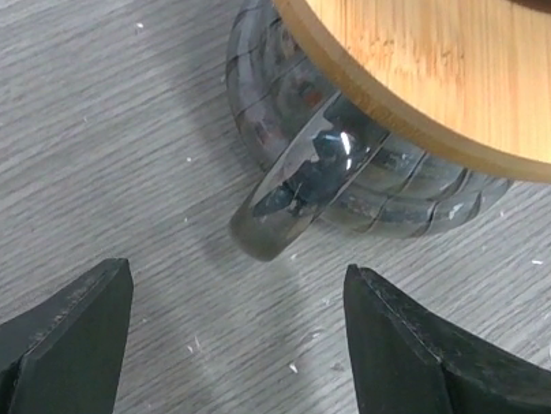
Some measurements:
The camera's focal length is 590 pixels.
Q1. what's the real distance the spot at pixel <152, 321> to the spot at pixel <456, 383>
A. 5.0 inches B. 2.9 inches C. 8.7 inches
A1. A. 5.0 inches

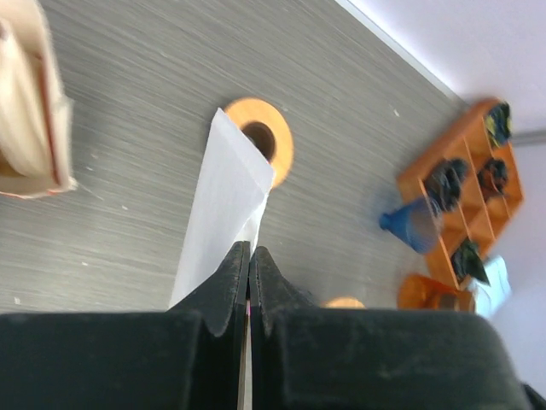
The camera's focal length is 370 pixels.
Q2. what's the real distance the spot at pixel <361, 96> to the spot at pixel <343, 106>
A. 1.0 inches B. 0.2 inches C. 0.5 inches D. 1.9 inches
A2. D. 1.9 inches

